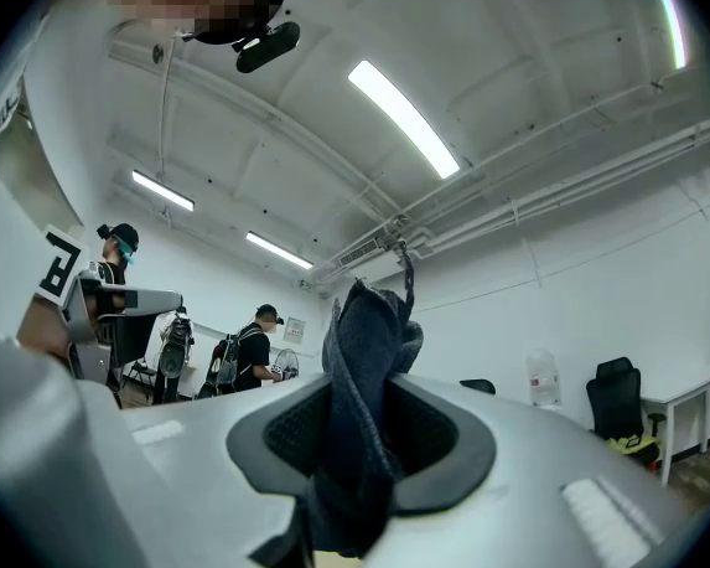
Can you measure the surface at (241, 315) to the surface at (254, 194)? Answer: Close to 237cm.
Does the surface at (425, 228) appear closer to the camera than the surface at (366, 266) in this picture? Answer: Yep.
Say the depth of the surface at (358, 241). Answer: About 265cm.
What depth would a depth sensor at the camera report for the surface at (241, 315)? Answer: The depth is 350cm.
